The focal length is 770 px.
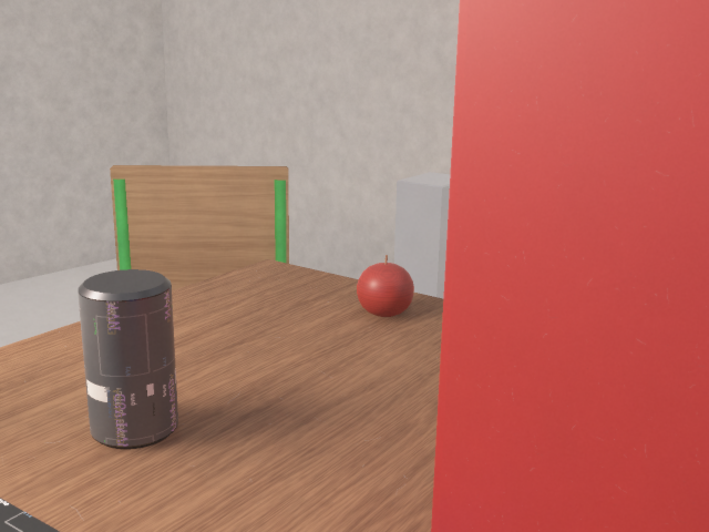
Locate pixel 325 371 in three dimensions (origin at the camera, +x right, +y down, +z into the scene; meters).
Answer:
(-0.027, 0.098, 0.713)

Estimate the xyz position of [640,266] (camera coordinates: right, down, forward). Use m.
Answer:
(0.091, 0.000, 0.245)

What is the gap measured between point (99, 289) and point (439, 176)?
1.988 meters

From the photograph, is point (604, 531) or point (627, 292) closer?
point (627, 292)

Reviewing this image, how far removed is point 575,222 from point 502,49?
0.066 meters

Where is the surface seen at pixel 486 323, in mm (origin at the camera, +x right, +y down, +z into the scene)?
(51, 22, 298)

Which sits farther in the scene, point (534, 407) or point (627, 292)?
point (534, 407)

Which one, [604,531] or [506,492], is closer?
[604,531]

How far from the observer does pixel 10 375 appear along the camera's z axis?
694 mm

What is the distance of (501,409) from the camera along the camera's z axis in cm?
30.0

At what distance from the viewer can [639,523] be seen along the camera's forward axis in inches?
10.32

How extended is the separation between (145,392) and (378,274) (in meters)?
0.332

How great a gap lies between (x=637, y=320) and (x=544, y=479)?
77mm

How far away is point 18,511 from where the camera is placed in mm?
473

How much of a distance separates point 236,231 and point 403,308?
1111mm

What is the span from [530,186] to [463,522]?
0.486 feet

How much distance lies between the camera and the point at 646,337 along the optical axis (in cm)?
24.8

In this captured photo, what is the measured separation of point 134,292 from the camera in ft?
1.784

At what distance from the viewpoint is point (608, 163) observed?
24.7 cm

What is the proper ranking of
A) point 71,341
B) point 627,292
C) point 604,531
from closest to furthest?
1. point 627,292
2. point 604,531
3. point 71,341

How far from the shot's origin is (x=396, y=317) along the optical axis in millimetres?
855

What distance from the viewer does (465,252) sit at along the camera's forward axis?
30.0 centimetres

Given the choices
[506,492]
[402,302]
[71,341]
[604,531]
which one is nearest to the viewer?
[604,531]
